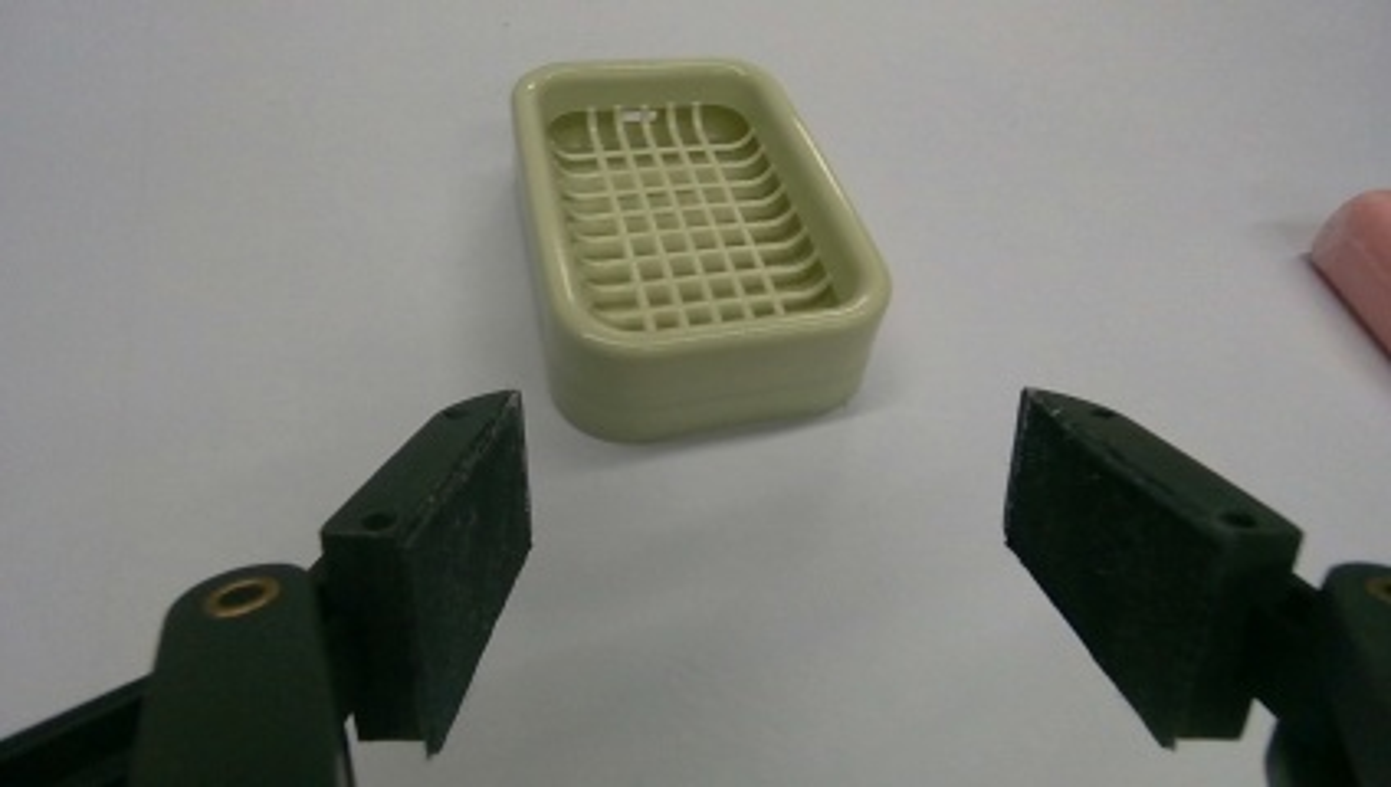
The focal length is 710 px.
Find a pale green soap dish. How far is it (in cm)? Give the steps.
Pixel: (713, 277)
Endpoints: (536, 261), (858, 218)
Apparent size = sqrt((858 - 536)**2 + (261 - 218)**2) = 325 px
True size ~ 8.5 cm
Depth = focal length * true size / apparent size = 710 * 8.5 / 325 = 18.6 cm
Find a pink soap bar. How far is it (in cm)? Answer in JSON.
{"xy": [1349, 254], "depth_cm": 23.0}
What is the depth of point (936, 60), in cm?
31.3
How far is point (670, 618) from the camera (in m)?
0.153
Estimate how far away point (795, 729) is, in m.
0.142
